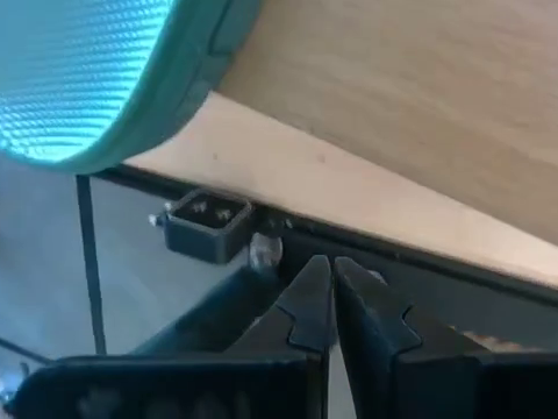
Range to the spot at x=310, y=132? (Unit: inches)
Its depth is about 9.1in.
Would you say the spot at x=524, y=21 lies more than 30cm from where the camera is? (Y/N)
N.
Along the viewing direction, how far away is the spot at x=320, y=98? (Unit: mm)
221mm.
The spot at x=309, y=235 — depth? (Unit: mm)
257mm or so.
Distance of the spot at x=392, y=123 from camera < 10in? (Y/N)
Y.
